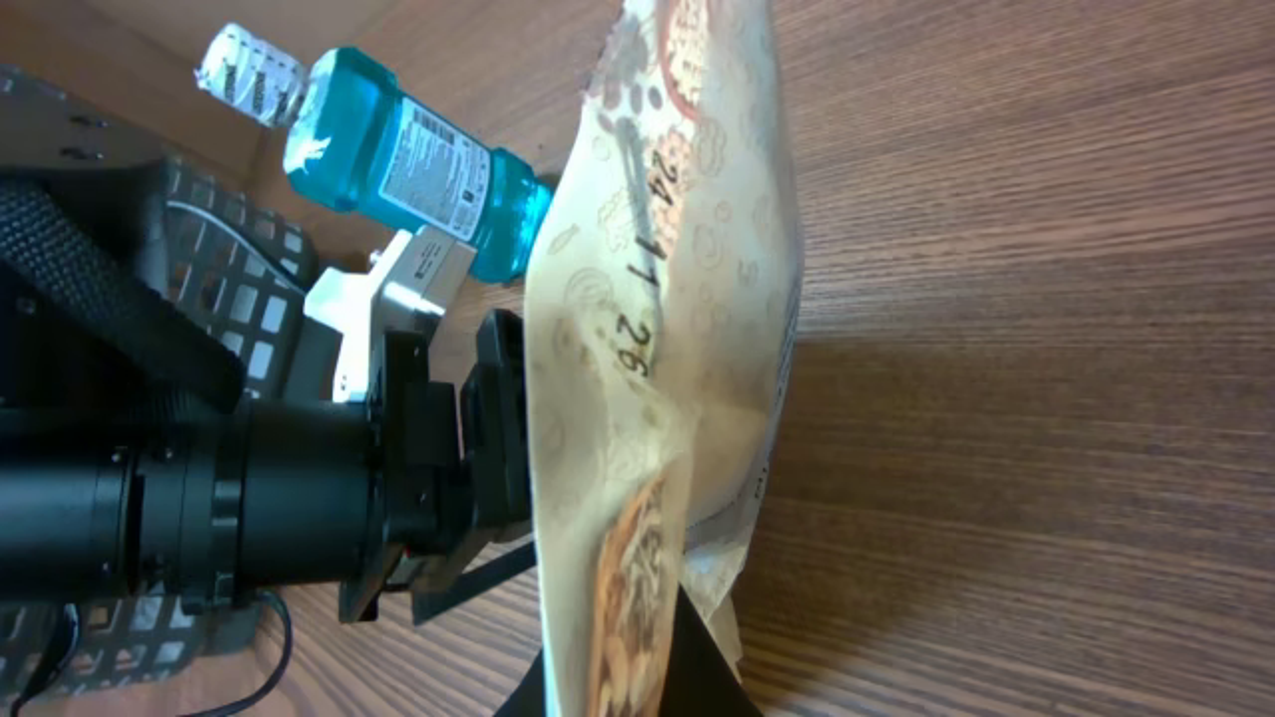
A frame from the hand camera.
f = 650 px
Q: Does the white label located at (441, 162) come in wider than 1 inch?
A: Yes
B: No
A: A
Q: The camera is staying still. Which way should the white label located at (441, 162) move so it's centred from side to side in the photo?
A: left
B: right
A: B
